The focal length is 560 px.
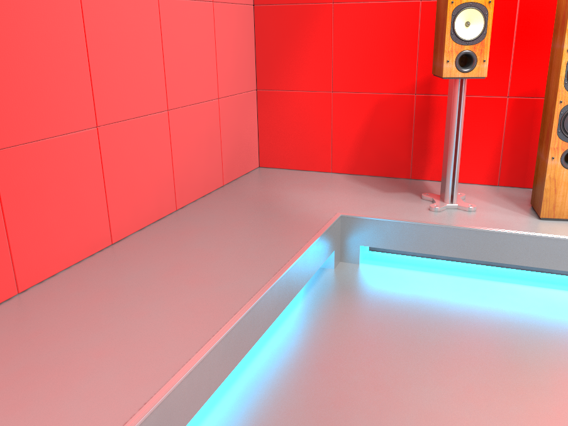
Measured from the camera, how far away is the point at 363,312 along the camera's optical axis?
90.1 inches

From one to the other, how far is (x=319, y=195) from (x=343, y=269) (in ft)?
1.72

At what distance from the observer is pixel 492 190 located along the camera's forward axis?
10.1 feet

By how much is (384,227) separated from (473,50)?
0.90 metres

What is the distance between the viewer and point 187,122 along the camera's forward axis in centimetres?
285

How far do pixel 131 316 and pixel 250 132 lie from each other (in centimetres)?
196

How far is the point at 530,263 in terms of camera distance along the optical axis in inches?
96.2

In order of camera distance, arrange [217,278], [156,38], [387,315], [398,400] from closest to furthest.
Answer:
[398,400] → [217,278] → [387,315] → [156,38]

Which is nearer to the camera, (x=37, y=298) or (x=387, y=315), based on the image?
(x=37, y=298)

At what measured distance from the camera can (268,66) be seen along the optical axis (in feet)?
11.4

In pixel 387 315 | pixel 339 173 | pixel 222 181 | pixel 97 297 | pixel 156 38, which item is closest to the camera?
pixel 97 297

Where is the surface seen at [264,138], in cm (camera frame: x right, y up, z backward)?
(-13, 48, -363)

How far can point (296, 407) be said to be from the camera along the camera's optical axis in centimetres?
172

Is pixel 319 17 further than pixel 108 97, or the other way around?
pixel 319 17

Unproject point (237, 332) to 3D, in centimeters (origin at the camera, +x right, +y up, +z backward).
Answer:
(-15, -38, -175)

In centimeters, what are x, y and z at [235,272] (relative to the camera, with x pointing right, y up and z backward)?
(-18, -22, -209)

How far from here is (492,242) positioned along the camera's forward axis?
2.48 m

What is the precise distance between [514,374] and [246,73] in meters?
2.32

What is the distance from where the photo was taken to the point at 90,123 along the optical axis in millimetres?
2199

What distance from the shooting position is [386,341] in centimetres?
207

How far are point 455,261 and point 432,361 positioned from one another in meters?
0.94

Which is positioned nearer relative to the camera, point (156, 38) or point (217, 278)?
point (217, 278)

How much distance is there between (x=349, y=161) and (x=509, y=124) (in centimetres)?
94
